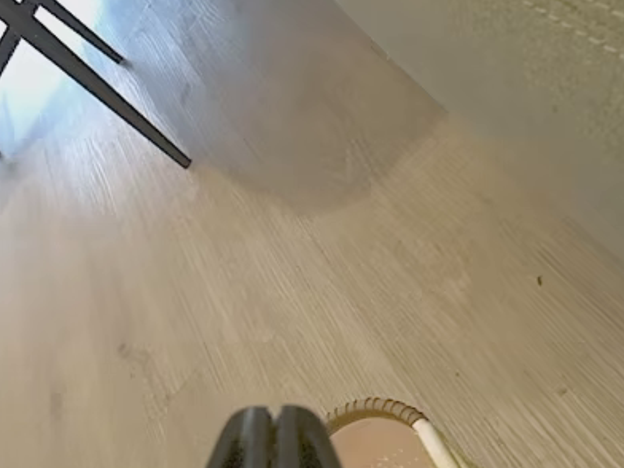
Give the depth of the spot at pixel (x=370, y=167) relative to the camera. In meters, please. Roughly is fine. That's 0.83 meters.
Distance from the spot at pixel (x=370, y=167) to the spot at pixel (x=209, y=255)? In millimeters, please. approx 269 millimeters
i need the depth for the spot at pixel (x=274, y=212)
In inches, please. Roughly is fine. That's 36 inches.
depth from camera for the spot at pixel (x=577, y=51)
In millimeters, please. Depth: 242 millimeters.
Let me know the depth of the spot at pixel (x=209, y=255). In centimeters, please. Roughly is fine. Roughly 100 centimeters.
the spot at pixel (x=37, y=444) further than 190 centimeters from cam nope
